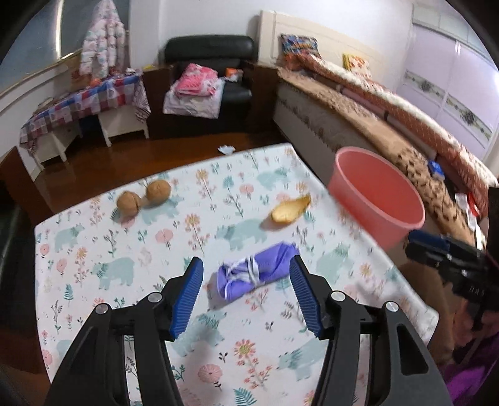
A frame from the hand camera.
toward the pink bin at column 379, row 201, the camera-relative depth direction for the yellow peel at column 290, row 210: farther
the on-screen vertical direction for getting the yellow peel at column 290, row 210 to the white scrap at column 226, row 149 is up
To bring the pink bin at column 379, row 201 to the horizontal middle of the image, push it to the left.
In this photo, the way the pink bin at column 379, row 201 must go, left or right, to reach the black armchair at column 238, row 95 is left.
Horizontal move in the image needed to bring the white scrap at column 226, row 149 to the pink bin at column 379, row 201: right.
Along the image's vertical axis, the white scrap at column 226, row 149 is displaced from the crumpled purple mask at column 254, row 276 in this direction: up.
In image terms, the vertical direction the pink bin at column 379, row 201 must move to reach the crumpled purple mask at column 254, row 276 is down.
